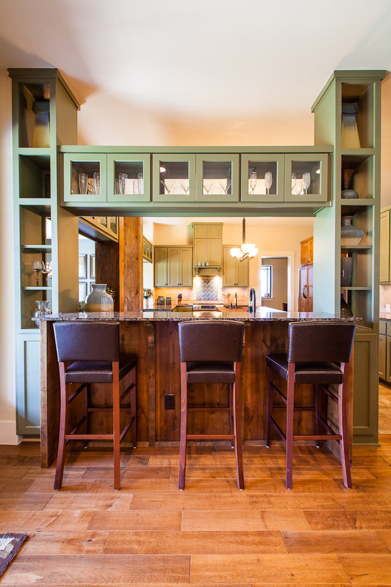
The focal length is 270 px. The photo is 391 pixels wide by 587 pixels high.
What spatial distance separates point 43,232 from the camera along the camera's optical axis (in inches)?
96.9

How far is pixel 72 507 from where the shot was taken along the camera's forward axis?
1.51m

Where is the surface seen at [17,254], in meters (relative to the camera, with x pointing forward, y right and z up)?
(2.18, -1.42, 0.31)

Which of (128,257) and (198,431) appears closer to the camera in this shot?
(198,431)

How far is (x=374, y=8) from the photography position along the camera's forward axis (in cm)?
162

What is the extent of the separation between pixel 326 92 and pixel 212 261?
4207 mm

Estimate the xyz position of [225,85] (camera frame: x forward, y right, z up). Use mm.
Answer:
(2219, 243, 1690)

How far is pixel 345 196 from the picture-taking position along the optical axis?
2275 mm

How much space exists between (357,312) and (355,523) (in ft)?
5.07

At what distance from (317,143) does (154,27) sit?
1.54m

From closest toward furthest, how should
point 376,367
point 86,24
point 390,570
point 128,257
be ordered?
1. point 390,570
2. point 86,24
3. point 376,367
4. point 128,257

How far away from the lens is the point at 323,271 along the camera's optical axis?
238cm

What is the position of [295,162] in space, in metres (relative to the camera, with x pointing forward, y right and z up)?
(2.17, 0.79, 1.04)

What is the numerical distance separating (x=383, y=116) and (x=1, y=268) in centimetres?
368

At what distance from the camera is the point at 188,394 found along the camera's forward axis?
2100mm

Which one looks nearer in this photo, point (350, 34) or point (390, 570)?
point (390, 570)

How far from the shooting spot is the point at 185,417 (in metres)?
1.62

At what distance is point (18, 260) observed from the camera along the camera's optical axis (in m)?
2.19

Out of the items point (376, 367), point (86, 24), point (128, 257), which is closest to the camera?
point (86, 24)

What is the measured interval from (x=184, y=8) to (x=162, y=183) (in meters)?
1.01

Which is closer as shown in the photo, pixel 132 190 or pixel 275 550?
pixel 275 550

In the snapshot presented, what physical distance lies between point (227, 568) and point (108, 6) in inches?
118

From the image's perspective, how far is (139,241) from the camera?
14.2ft
